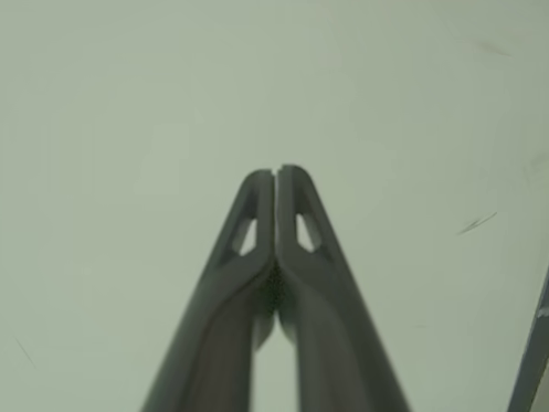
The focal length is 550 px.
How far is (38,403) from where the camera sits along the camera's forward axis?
2.356ft

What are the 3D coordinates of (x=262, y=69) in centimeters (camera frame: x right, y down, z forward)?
(-1.1, -14.0, 54.5)

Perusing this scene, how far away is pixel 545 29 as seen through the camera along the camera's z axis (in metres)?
0.589

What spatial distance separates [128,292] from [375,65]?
0.385 m

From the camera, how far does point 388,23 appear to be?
1.814 feet

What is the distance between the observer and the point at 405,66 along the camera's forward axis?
1.887 ft

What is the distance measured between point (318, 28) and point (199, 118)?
0.501 ft

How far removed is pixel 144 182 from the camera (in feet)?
1.895

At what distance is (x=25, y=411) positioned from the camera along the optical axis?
0.720 m

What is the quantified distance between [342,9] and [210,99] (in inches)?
6.37

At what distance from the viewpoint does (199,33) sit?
51.7 centimetres

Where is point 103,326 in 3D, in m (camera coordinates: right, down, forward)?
(-0.211, 0.148, 0.675)

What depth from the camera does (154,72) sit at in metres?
0.525

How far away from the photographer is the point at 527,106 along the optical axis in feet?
2.103

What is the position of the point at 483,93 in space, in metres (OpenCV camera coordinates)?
(0.236, -0.128, 0.614)
